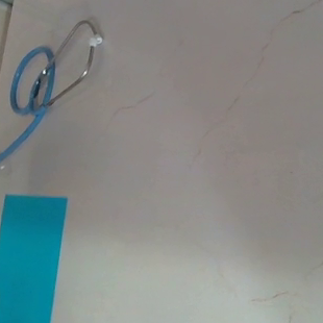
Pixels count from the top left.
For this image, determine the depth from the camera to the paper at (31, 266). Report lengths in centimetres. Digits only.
61.4
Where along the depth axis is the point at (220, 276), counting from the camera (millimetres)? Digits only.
371
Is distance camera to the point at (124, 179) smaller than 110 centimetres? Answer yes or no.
Yes
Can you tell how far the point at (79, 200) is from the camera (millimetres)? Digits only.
551
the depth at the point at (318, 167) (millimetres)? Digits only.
319
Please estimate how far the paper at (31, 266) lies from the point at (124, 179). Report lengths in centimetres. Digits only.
22.9
